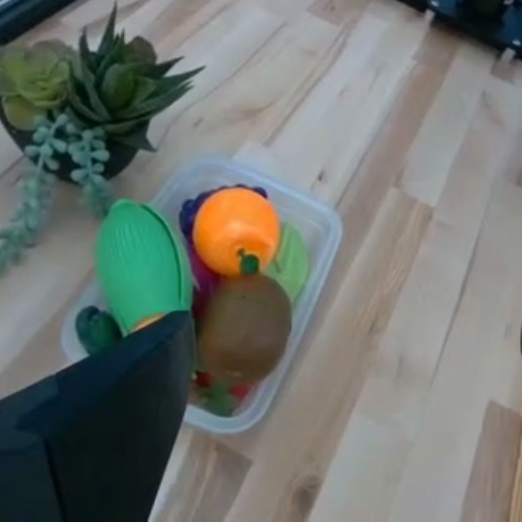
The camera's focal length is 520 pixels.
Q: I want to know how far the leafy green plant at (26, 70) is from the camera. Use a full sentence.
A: The distance between the lens and the leafy green plant at (26, 70) is 13.3in.
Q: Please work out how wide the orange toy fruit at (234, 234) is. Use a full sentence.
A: The physical width of the orange toy fruit at (234, 234) comes out to 2.0in.
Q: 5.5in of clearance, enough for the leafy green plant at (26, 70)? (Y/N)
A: Y.
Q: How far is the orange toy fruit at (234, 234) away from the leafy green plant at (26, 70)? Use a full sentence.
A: distance from the orange toy fruit at (234, 234) to the leafy green plant at (26, 70) is roughly 7.3in
